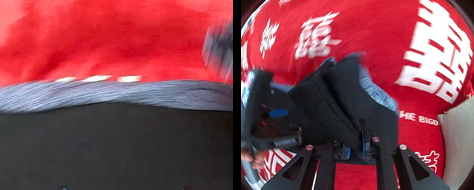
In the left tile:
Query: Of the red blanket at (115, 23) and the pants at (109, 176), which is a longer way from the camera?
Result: The red blanket is more distant.
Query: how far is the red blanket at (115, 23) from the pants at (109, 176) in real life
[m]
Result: Roughly 0.143 metres.
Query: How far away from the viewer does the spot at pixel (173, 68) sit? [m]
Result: It's roughly 0.210 metres from the lens.
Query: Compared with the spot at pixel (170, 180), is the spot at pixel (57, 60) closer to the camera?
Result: No
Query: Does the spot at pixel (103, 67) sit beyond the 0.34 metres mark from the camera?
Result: No
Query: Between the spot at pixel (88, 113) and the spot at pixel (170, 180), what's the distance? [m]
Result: My estimate is 0.089 metres.
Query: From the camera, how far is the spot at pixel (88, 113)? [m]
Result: Roughly 0.163 metres from the viewpoint.
